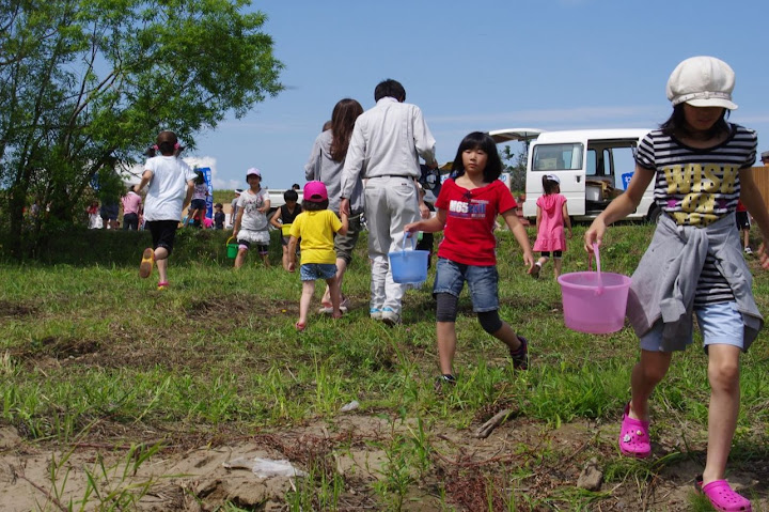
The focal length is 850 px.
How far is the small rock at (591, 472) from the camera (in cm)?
345.5
